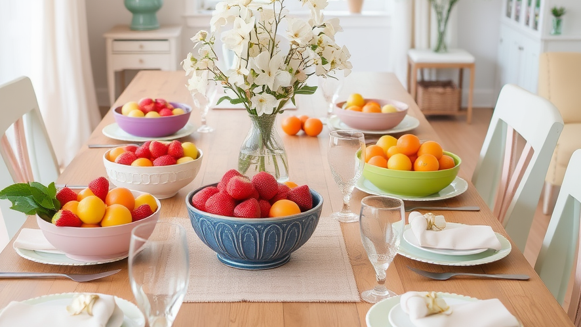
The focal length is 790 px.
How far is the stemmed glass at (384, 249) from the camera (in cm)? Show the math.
Edges: (378, 196), (378, 301)
True span ≈ 17.9 cm
Span in the image = 301 - 196 = 105 px
Distance = focal length × true span / span in the image = 790 × 17.9 / 105 = 134.7 cm
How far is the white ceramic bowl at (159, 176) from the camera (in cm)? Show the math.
Edges: (104, 165), (201, 165)
True span ≈ 23.0 cm
Span in the image = 201 - 104 = 97 px
Distance = focal length × true span / span in the image = 790 × 23.0 / 97 = 187.3 cm
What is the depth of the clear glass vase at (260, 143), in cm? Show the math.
Edges: (275, 113), (276, 178)
True span ≈ 15.1 cm
Span in the image = √((276 - 275)² + (178 - 113)²) = 65 px
Distance = focal length × true span / span in the image = 790 × 15.1 / 65 = 183.5 cm
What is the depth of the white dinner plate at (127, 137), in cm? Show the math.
Edges: (102, 133), (192, 132)
True span ≈ 27.4 cm
Span in the image = √((192 - 102)² + (133 - 132)²) = 90 px
Distance = focal length × true span / span in the image = 790 × 27.4 / 90 = 240.5 cm
